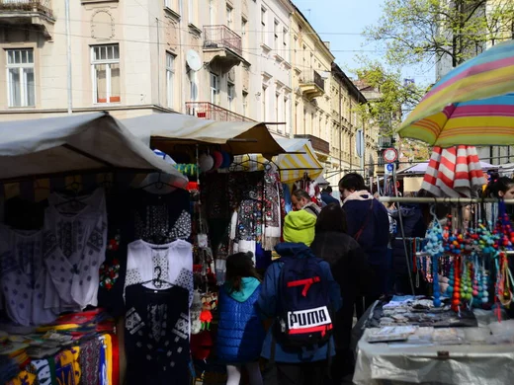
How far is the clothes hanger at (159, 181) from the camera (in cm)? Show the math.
Opposite edges: (139, 187), (174, 187)
Real size ≈ 32.3 cm
Apparent size = 174 - 139 = 35 px
Focal length ≈ 570 px
Distance from the camera = focal length · real size / apparent size = 570 · 32.3 / 35 = 526.0 cm
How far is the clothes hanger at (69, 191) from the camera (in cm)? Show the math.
Opposite edges: (54, 190), (83, 190)
Real size ≈ 25.8 cm
Apparent size = 83 - 54 = 29 px
Distance from the camera = focal length · real size / apparent size = 570 · 25.8 / 29 = 507.1 cm
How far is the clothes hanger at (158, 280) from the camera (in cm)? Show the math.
Opposite edges: (155, 266), (171, 288)
Real size ≈ 23.4 cm
Apparent size = √((171 - 155)² + (288 - 266)²) = 27 px
Distance from the camera = focal length · real size / apparent size = 570 · 23.4 / 27 = 494.0 cm
